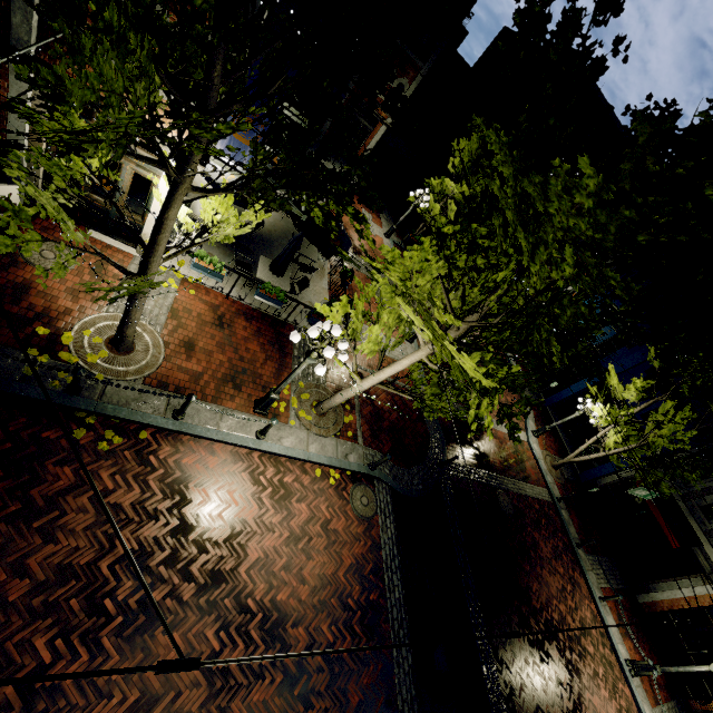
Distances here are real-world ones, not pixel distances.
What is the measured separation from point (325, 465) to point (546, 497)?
41.6ft

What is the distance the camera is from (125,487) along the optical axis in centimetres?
689

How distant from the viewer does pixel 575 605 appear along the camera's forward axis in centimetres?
1373

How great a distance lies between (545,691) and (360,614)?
7013mm

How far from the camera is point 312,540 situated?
8.62m

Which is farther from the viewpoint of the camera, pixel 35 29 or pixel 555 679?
pixel 555 679

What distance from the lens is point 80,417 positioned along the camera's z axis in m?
7.08

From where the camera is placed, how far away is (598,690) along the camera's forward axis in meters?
11.9

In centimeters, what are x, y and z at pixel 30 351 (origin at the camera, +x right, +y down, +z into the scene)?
(-640, -10, 700)

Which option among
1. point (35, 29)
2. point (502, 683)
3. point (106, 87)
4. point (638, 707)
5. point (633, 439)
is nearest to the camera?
point (106, 87)

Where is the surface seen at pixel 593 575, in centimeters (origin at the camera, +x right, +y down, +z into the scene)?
(1027, 949, 1546)

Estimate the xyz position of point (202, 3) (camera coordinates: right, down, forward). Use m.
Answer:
(-1.37, -3.13, 3.17)

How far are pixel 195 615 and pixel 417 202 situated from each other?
68.5ft

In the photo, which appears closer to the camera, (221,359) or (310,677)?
(310,677)

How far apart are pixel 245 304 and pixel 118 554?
735cm

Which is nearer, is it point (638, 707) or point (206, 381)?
point (206, 381)

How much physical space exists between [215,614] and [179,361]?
18.1ft

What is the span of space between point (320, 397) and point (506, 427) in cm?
673

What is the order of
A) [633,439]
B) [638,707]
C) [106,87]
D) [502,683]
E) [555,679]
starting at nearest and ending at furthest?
[106,87], [502,683], [555,679], [638,707], [633,439]

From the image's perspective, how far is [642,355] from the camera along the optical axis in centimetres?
2012

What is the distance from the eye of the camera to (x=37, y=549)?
5.71 m

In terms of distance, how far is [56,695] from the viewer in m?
5.04

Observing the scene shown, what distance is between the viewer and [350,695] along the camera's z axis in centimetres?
730
